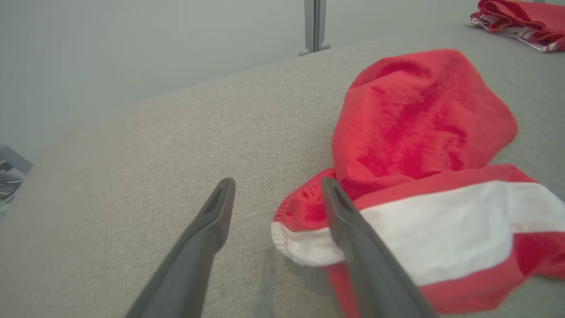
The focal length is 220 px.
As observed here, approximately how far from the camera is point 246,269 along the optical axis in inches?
6.37

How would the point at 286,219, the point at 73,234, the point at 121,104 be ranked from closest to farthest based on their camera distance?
the point at 286,219
the point at 73,234
the point at 121,104

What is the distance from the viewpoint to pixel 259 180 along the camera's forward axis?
208 mm

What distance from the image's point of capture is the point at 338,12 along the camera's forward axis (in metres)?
0.63

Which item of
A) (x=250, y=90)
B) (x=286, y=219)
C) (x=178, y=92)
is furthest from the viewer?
(x=178, y=92)

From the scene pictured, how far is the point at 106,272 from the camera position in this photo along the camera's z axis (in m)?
0.17

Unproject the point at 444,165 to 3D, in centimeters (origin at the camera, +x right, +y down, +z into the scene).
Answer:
(9.5, -0.2, 12.5)

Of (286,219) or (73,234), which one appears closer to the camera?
(286,219)

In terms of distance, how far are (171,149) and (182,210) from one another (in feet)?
0.30

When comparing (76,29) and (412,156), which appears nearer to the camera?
(412,156)

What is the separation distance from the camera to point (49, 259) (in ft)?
0.61

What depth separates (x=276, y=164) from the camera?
0.22 m

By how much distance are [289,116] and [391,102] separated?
0.457ft

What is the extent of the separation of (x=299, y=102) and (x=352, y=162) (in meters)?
0.18

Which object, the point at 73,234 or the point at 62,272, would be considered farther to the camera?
the point at 73,234

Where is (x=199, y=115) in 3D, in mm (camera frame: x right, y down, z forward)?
(-113, -72, 291)

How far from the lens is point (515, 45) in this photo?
331mm

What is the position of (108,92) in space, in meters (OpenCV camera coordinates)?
(-0.462, -0.204, 0.554)

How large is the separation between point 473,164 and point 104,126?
43.3 cm

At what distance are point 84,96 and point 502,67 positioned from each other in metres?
0.87

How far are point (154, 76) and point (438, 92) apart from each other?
0.65 metres

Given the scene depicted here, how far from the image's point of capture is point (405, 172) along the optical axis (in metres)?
0.13

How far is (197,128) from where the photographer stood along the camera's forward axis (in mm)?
271
